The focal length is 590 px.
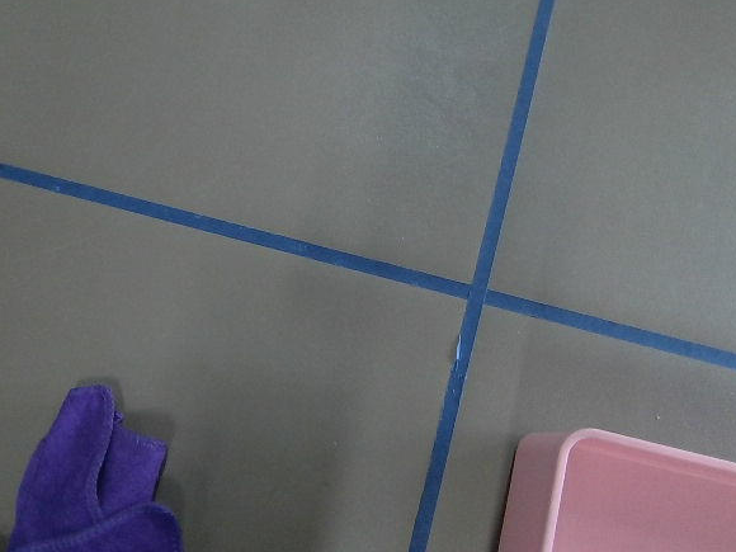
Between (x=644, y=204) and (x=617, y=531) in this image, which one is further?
(x=644, y=204)

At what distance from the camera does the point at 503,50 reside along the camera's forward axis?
1.360 feet

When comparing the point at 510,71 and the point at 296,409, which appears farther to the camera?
the point at 510,71

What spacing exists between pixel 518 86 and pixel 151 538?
37.4 cm

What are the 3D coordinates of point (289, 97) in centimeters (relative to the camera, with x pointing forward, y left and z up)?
(40.6, 5.4, 12.4)

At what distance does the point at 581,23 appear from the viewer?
41.9cm

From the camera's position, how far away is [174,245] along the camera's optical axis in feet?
1.26

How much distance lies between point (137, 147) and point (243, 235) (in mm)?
96

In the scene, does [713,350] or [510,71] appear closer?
[713,350]

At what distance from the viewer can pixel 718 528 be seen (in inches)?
14.02

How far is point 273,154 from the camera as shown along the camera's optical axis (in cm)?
39.8

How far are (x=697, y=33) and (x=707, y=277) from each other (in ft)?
0.58

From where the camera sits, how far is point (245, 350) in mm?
375

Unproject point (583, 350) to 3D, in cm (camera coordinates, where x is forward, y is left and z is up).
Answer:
(37.8, -13.8, -4.8)

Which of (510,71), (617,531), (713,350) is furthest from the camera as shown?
(510,71)

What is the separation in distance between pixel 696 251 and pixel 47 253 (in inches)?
16.86

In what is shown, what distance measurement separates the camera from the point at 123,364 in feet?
1.22

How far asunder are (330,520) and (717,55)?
41.1 centimetres

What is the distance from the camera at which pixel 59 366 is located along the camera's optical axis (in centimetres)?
37.1

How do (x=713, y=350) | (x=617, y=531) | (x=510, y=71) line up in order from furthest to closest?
(x=510, y=71) > (x=713, y=350) > (x=617, y=531)

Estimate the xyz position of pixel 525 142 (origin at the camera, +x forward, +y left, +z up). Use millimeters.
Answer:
(403, -108, 91)

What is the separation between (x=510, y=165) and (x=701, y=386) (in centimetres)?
18.6

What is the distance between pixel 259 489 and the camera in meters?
0.36
